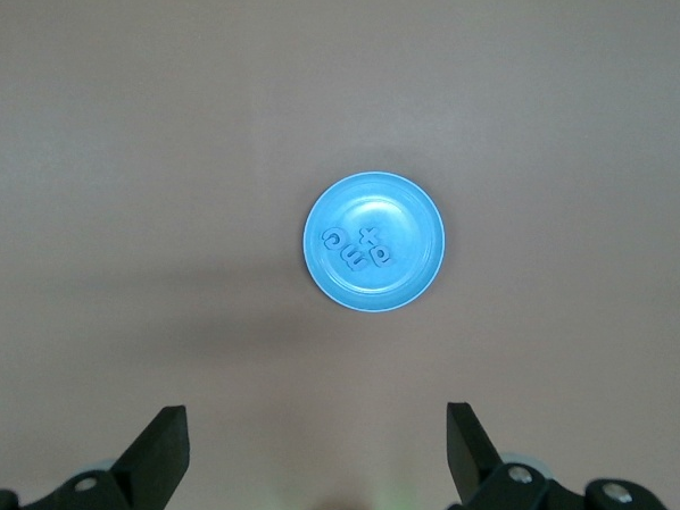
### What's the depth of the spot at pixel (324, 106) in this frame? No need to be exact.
61cm

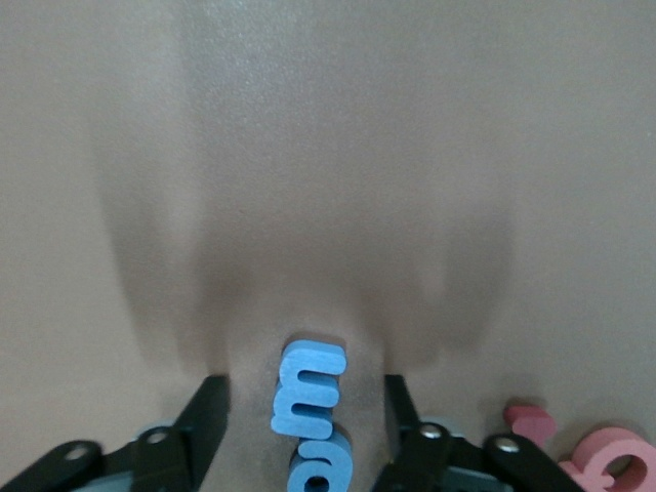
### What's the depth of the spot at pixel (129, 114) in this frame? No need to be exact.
14cm

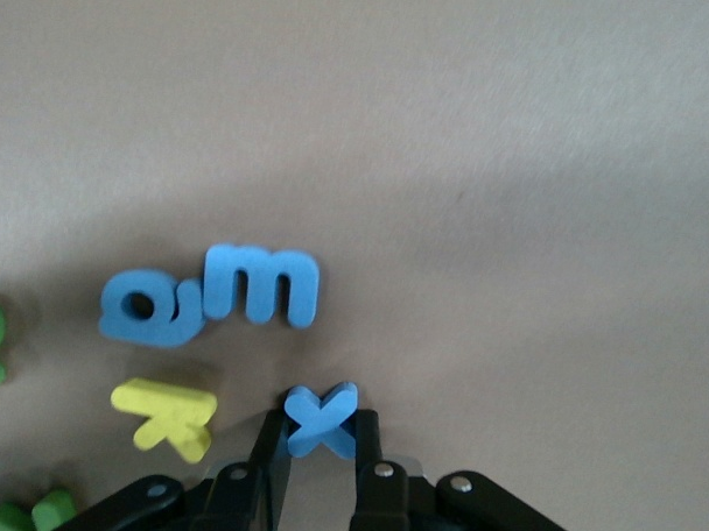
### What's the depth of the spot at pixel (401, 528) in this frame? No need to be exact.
9cm

